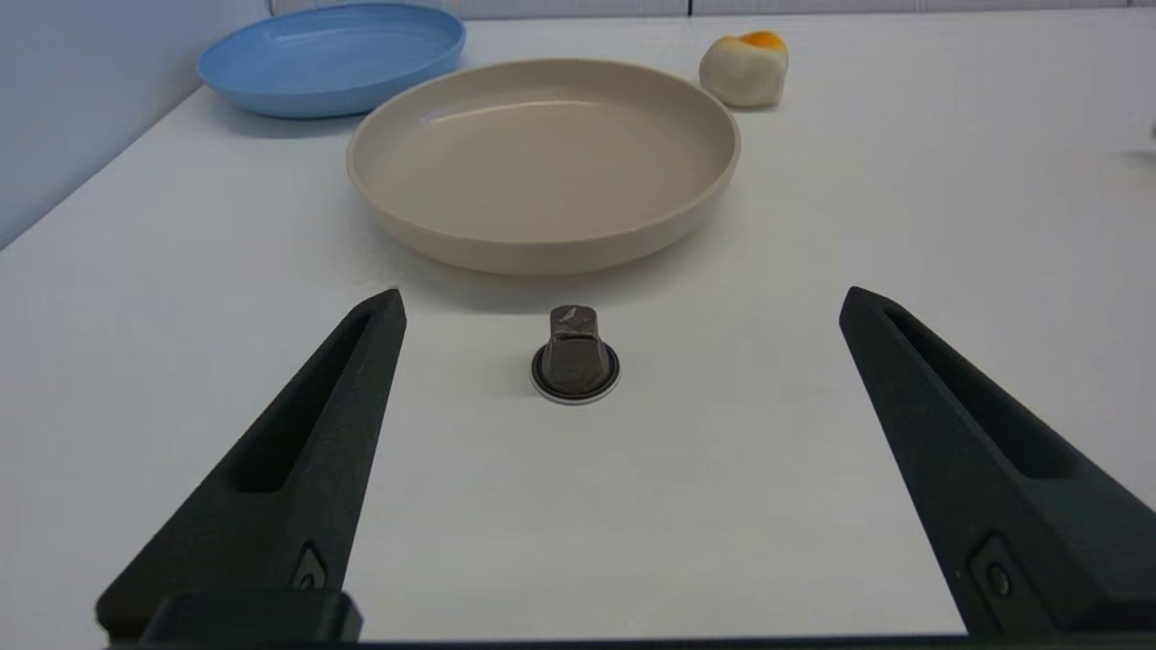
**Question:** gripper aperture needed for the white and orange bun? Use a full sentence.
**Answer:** To fit around the white and orange bun, the fingers should spread 5.8 centimetres.

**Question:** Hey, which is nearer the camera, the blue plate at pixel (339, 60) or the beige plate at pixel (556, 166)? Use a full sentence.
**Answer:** Looking at the blue plate at pixel (339, 60) and the beige plate at pixel (556, 166), what sits nearer the lens is the beige plate.

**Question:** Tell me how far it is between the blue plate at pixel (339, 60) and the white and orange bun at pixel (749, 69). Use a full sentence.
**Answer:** The straight-line distance between the blue plate at pixel (339, 60) and the white and orange bun at pixel (749, 69) is 33.5 centimetres.

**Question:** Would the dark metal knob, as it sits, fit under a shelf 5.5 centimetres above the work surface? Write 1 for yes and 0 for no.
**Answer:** 1

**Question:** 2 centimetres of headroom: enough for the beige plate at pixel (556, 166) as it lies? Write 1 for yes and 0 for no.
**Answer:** 0

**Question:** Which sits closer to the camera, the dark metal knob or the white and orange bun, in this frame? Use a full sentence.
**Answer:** Measured from the camera, the closer of the dark metal knob and the white and orange bun is the dark metal knob.

